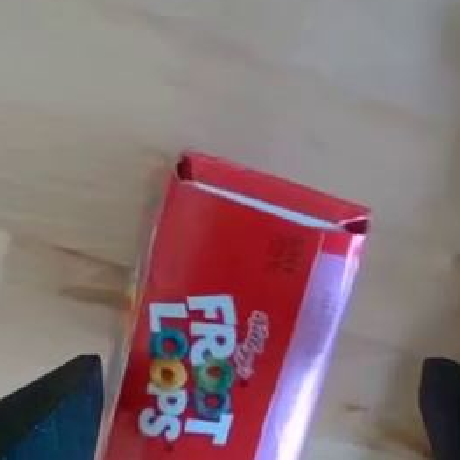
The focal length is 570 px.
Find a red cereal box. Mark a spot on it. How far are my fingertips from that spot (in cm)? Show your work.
Where the fingertips would meet: pixel (269, 381), depth ~ 10.9 cm
Red cereal box: pixel (245, 271), depth ~ 10.4 cm
Ahead = object depth - fingertip depth = 10.4 - 10.9 = -0.5 cm
Right of the fingertips ~ -0.5 cm
Down from the fingertips ~ -2.1 cm
Total distance = sqrt(ahead**2 + right**2 + down**2) = sqrt((-0.5)**2 + (-0.5)**2 + (-2.1)**2) = 2.2 cm
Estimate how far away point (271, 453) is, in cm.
11.1
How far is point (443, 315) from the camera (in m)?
0.247
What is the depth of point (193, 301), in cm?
10.4
